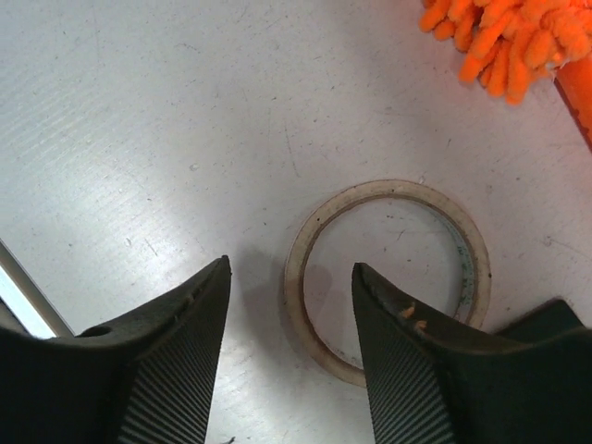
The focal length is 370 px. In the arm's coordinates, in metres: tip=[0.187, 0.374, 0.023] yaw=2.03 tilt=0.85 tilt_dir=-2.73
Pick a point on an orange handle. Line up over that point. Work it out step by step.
Orange handle: at (574, 78)
Where the gripper would land: (290, 265)
Gap right in the picture ~ 0.112 m
Gap up in the picture ~ 0.078 m
Picture right, in the arm's axes = (cos(yaw), sin(yaw)) = (cos(2.03), sin(2.03)) = (-0.443, 0.896)
Picture up, in the arm's axes = (-sin(yaw), cos(yaw)) = (-0.896, -0.443)
Move = gap right * picture right + gap up * picture up = 0.112 * (-0.443, 0.896) + 0.078 * (-0.896, -0.443) = (-0.120, 0.066) m
Target = tip + move = (0.187, 0.374) + (-0.120, 0.066) = (0.067, 0.440) m
Distance to move = sqrt((-0.120)**2 + 0.066**2) = 0.137 m
Lined up to begin with (within 0.02 m)? 0.137 >= 0.02, so no
